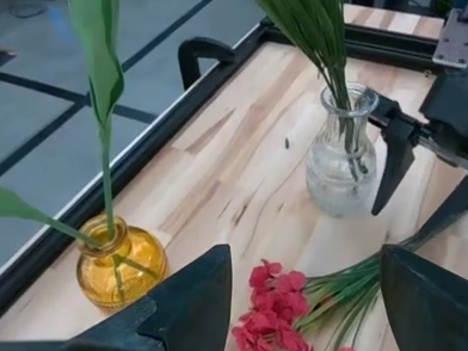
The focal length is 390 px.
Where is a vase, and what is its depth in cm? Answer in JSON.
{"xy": [342, 164], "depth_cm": 36.9}
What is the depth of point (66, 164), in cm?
173.4
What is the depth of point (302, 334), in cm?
33.7
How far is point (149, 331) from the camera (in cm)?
6.1
